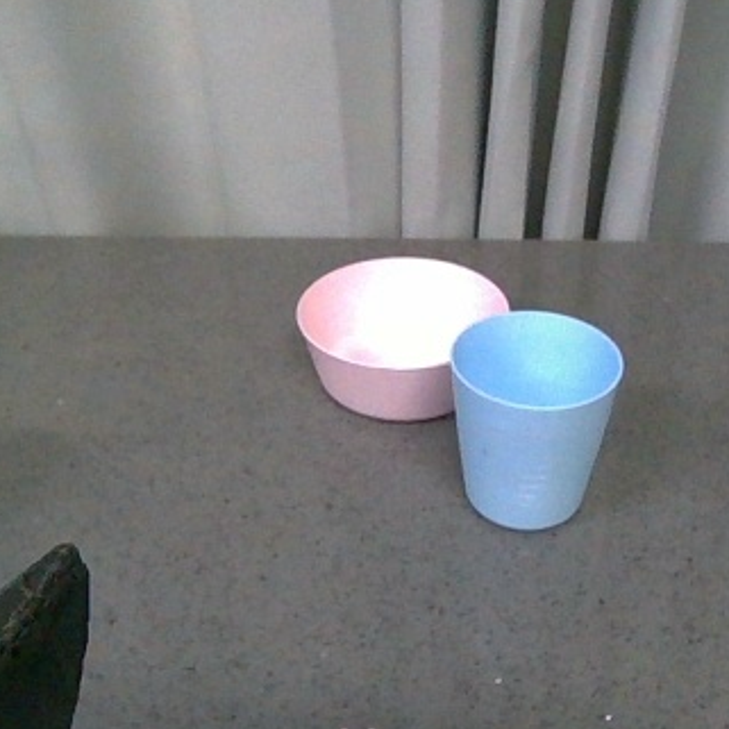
**Question:** Looking at this image, is the cup narrow enough for a gripper whose fingers open to 2.7 centimeters? Reply YES or NO.
**Answer:** NO

**Question:** Which horizontal direction does the cup take toward the pink bowl @ (380, 319) in this image, right or left?
**Answer:** Left

